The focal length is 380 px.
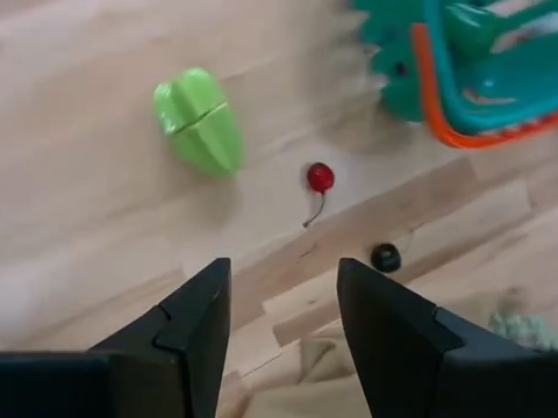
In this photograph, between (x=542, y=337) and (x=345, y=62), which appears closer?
(x=345, y=62)

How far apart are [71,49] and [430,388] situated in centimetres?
30.9

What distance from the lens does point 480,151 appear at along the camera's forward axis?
36.2 cm

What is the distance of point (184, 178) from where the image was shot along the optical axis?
0.954 feet

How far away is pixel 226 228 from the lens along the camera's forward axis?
0.30 meters

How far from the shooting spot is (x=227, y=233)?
0.30 m

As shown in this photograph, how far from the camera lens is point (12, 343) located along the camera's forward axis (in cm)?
26.6

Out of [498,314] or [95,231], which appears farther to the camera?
[498,314]

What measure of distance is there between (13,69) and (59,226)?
11.9 cm

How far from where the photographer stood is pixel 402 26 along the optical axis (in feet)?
0.83

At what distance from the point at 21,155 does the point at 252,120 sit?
17.5cm

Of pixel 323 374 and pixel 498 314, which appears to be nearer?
pixel 323 374

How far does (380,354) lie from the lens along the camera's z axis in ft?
0.27

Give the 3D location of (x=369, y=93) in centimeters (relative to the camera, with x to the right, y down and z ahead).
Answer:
(7.6, -9.9, 32.7)

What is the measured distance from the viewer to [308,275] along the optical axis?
12.79 inches

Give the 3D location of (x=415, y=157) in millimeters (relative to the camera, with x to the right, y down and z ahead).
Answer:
(122, -46, 344)

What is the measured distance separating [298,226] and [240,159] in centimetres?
8.0
